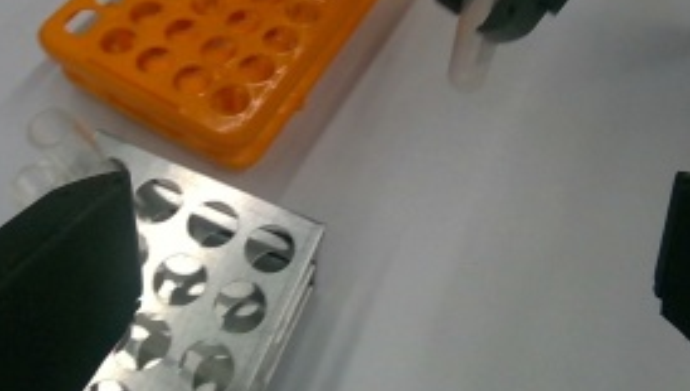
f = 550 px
### Can you tell me which is farther away, the surface at 421,44 or the surface at 84,235?
1: the surface at 84,235
2: the surface at 421,44
2

### Any idea how far the surface at 210,13 is from the surface at 79,276?
1: 24.6 centimeters
2: 13.8 centimeters
1

### With the surface at 79,276 as zero, what's the depth of the surface at 210,13?
1: 98.6 centimeters
2: 21.7 centimeters
3: 46.3 centimeters
2

### How far back from the lens is the surface at 91,18?
1: 3.7 centimeters
2: 14.9 centimeters
3: 7.4 centimeters
4: 29.8 centimeters
4

### Range to the surface at 623,253?
1: 60.5 centimeters
2: 122.5 centimeters
3: 29.8 centimeters
4: 248.3 centimeters
3

### Estimate the distance that separates the surface at 91,18 and the surface at 316,142.
1: 6.6 centimeters
2: 14.3 centimeters
2

